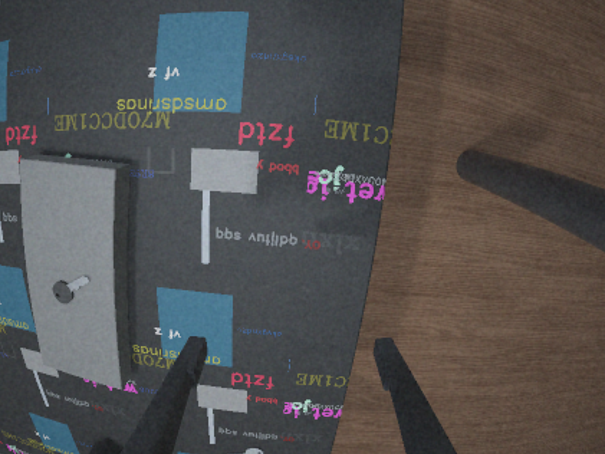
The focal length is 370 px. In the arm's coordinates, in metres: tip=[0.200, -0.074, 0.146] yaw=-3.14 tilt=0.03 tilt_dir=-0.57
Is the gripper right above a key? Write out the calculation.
Key: at (68, 289)
Where the gripper would land: (296, 239)
Offset right in the image ≈ -0.194 m
Offset up in the image ≈ -0.036 m
Image right, in the arm's axes = (cos(yaw), sin(yaw)) = (cos(-3.14), sin(-3.14)) = (-1.000, -0.002)
Image up, in the arm's axes = (-sin(yaw), cos(yaw)) = (0.002, -1.000)
Move = offset right · image right + offset up · image up = -0.194 · (-1.000, -0.002) + (-0.036) · (0.002, -1.000) = (0.194, 0.036) m
New position = tip + move = (0.200, -0.074) + (0.194, 0.036) = (0.394, -0.038) m
Distance to move = √(0.194² + 0.036²) = 0.197 m
Lined up (within 0.02 m)? 0.197 ≥ 0.02, so no
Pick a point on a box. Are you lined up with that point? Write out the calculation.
Box: at (72, 247)
Where the gripper would land: (296, 239)
Offset right in the image ≈ -0.182 m
Offset up in the image ≈ 0.001 m
Image right, in the arm's axes = (cos(yaw), sin(yaw)) = (cos(-3.14), sin(-3.14)) = (-1.000, -0.002)
Image up, in the arm's axes = (-sin(yaw), cos(yaw)) = (0.002, -1.000)
Move = offset right · image right + offset up · image up = -0.182 · (-1.000, -0.002) + 0.001 · (0.002, -1.000) = (0.182, -0.001) m
New position = tip + move = (0.200, -0.074) + (0.182, -0.001) = (0.382, -0.075) m
Distance to move = √(0.182² + (-0.001)²) = 0.182 m
Lined up (within 0.02 m)? 0.182 ≥ 0.02, so no
